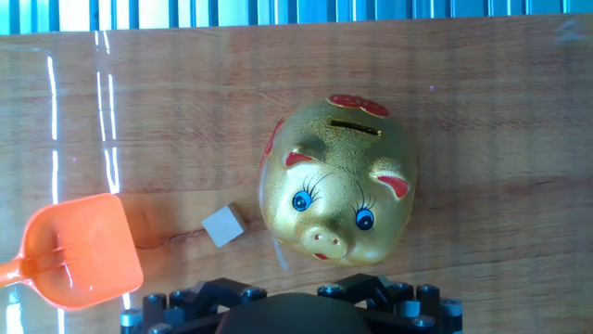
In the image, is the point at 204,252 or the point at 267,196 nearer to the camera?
the point at 267,196

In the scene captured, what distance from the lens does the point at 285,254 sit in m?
0.42

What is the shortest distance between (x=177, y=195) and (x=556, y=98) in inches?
15.65

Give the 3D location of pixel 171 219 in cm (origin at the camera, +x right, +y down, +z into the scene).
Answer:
(-12.9, 5.7, 42.4)

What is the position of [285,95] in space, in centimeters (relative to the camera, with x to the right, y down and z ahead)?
(-1.4, -6.9, 42.5)

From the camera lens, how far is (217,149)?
425 mm

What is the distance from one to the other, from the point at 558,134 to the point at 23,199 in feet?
1.78

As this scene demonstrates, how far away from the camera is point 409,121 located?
427 mm

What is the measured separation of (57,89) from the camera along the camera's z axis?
42.1 cm

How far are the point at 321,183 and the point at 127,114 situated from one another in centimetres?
24.0

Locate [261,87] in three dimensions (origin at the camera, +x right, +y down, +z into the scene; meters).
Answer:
(-0.038, -0.077, 0.425)

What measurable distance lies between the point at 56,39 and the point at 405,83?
0.35m

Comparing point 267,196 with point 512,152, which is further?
point 512,152

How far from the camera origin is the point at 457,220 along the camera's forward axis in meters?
0.43

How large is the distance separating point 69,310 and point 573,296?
0.49m

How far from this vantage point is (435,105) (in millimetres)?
427

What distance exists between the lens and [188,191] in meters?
0.42

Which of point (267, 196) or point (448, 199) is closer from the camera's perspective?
point (267, 196)

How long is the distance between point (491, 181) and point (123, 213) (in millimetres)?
358

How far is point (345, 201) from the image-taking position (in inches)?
11.22

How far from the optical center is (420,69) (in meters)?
0.43
